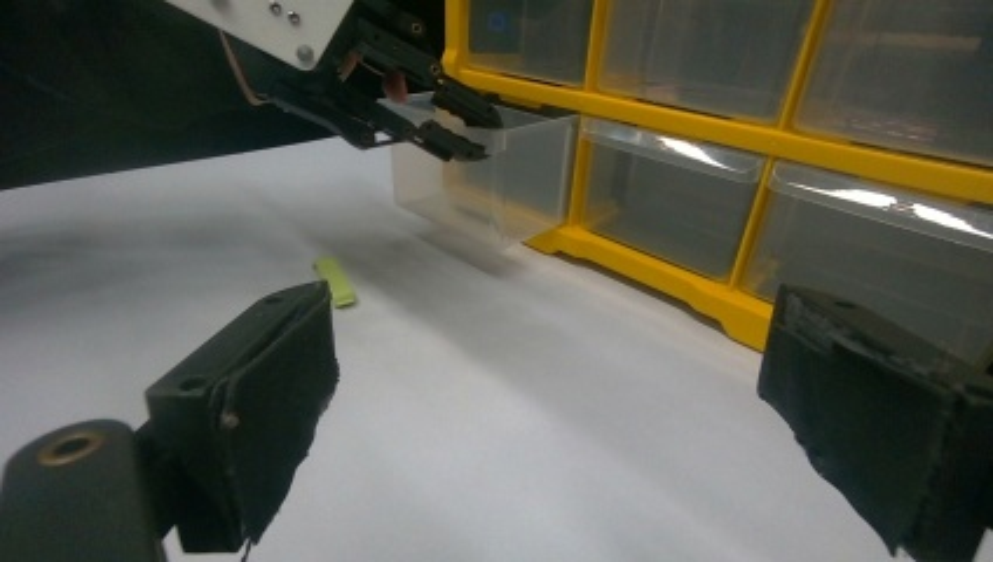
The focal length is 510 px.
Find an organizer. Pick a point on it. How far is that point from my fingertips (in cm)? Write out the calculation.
Where the fingertips would meet: at (535, 310), depth ≈ 11.2 cm
Organizer: at (495, 197), depth ≈ 30.9 cm
Ahead = object depth − fingertip depth = 30.9 − 11.2 = 19.7 cm
Right of the fingertips ≈ -0.9 cm
Down from the fingertips ≈ -5.6 cm
Straight-line distance = √(ahead² + right² + down²) = √(19.7² + (-0.9)² + (-5.6)²) = 20.5 cm
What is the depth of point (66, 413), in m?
0.24
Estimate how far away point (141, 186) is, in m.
0.49
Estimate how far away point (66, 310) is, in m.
0.31
